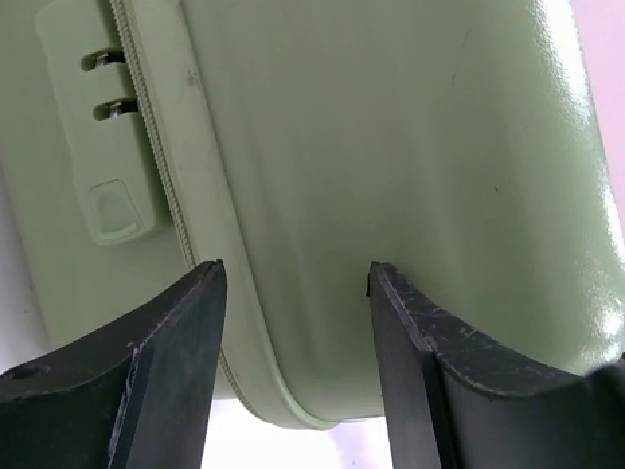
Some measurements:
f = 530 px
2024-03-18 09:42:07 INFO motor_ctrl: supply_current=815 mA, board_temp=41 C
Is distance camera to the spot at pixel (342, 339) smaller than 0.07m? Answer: No
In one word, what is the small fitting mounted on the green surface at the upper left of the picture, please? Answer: Lock
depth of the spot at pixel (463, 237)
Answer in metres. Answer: 0.141m
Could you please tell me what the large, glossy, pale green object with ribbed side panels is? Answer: A hard-shell suitcase
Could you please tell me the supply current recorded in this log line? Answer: 815 mA
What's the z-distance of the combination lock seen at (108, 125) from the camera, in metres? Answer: 0.163m
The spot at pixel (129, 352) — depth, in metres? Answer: 0.085m
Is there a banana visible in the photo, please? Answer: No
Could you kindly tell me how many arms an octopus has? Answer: Eight
